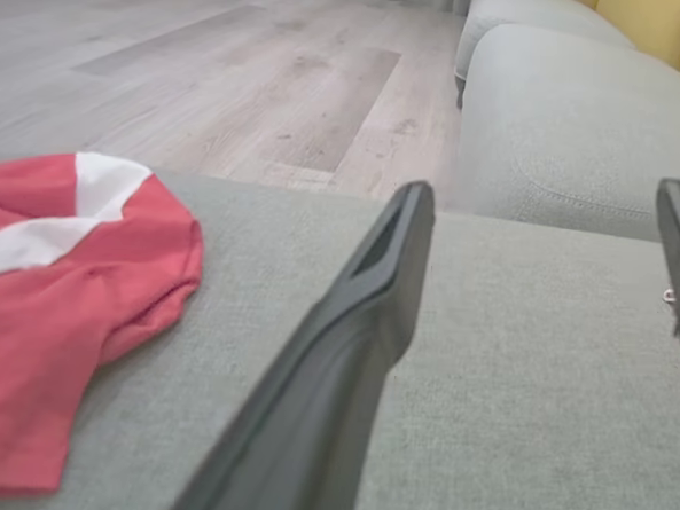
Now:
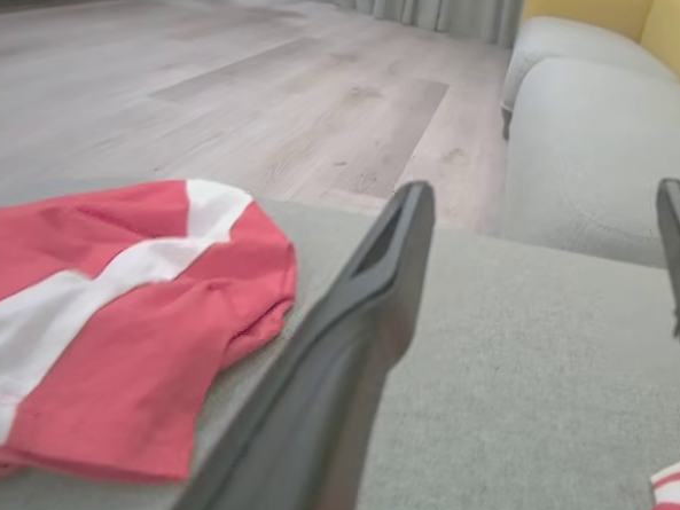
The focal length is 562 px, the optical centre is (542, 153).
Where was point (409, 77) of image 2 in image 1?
[359, 46]
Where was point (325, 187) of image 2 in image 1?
[268, 161]
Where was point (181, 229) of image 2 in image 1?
[68, 208]
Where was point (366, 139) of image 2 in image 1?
[312, 110]
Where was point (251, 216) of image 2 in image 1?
[149, 191]
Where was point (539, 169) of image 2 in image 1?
[489, 137]
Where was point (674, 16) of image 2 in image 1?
out of view
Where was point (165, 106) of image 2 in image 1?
[92, 79]
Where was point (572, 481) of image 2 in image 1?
[505, 467]
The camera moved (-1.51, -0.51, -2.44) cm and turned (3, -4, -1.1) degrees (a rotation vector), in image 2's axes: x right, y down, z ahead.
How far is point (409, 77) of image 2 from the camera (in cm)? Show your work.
In image 1: (359, 46)
Lens distortion: small
Without the rotation = (359, 46) rotated by (-3, 4, 1.1) degrees = (405, 75)
Parallax in x = 405 - 409 = -4 px, too small to triangulate
Depth by eye ≈ 236.0 cm
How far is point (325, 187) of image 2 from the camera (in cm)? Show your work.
In image 1: (268, 161)
Lens distortion: small
Without the rotation = (268, 161) rotated by (-3, 4, 1.1) degrees = (314, 185)
Parallax in x = 314 - 325 = -11 px
Pixels from centre = 314 - 542 = -228 px
Depth = (focal length × move right - pixels from centre × move ahead) / parallax = (562 × (-1.51) - (-228) × (-2.44)) / (-11) = (-848.62 - 556.32) / (-11) = -1404.94 / (-11) = 127.7 cm
